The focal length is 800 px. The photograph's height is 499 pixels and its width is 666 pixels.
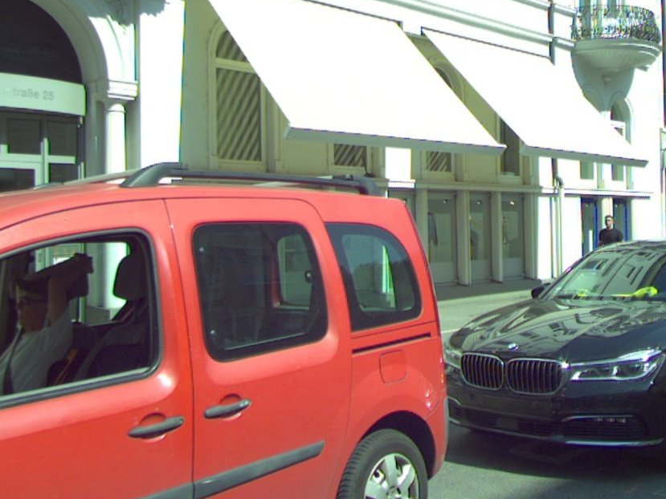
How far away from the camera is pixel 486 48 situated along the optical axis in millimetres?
15766

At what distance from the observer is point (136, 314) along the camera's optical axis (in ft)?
15.2

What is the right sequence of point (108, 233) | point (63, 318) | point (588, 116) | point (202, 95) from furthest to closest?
point (588, 116), point (202, 95), point (63, 318), point (108, 233)

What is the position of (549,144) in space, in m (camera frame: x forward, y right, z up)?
(13.44, 3.68, 1.71)

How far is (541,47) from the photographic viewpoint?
17688 mm

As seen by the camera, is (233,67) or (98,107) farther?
(233,67)

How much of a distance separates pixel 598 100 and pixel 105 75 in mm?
13056

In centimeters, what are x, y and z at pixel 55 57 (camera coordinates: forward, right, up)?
(1083, -380, 254)

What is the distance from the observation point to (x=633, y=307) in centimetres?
579

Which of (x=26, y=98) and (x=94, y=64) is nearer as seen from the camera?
(x=26, y=98)

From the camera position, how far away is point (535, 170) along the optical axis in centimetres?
1757

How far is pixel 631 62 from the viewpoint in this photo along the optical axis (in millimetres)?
19469

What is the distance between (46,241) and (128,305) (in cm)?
198

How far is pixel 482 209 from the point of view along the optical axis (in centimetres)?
1704

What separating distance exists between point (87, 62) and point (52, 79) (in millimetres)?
681

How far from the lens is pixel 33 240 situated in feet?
8.99

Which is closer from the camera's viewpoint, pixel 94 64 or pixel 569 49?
pixel 94 64

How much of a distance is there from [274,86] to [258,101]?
2.73m

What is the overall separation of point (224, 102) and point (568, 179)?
9040 millimetres

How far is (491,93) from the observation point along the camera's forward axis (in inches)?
550

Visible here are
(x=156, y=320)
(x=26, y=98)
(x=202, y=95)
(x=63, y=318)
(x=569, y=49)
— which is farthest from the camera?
(x=569, y=49)

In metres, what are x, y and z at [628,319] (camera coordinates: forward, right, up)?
(5.34, 1.97, -0.45)

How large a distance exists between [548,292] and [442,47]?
8590mm
